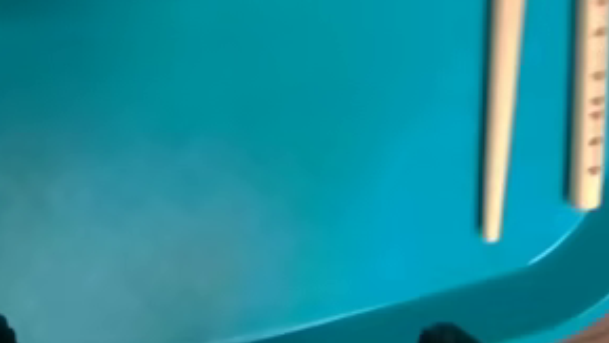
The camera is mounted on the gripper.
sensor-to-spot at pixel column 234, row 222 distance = 17 cm
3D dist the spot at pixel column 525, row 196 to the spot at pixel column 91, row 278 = 12 cm
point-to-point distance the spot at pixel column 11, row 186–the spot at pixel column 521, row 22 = 13 cm
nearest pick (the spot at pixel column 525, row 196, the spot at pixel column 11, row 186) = The spot at pixel column 11, row 186
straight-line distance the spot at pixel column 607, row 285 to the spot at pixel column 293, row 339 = 9 cm
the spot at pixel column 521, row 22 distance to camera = 17 cm
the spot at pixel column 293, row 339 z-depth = 19 cm
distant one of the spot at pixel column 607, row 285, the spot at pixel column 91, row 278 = The spot at pixel column 607, row 285
